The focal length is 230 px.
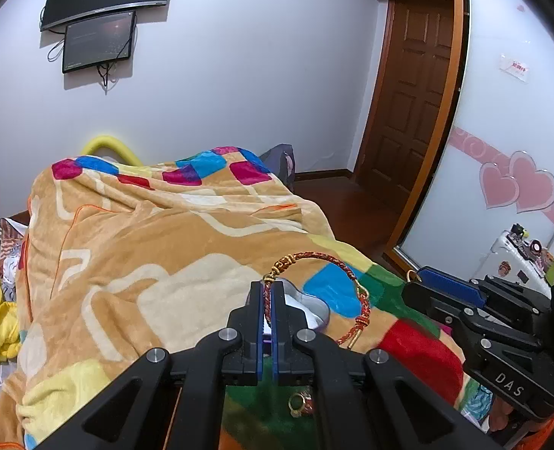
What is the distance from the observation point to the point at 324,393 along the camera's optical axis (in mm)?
51

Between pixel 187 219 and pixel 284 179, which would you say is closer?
pixel 187 219

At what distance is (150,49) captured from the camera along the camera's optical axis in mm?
842

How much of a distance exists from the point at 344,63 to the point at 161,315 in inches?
79.42

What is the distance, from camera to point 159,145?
120.6cm

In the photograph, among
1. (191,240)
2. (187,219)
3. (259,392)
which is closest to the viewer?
(259,392)

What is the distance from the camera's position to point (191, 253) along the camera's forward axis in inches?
12.91

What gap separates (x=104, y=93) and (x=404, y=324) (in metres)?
1.50

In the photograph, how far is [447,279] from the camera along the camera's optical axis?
130 mm

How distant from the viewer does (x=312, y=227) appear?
0.59 m

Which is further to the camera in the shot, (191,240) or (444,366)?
(191,240)

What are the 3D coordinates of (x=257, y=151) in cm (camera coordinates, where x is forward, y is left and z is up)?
(161.9, 13.5, 52.5)

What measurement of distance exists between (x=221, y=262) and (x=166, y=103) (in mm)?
1190

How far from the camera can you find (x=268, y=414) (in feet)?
0.55

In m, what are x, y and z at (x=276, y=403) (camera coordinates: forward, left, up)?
(0.179, -0.002, -0.174)

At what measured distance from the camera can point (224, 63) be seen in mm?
1113

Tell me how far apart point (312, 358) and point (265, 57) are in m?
1.59
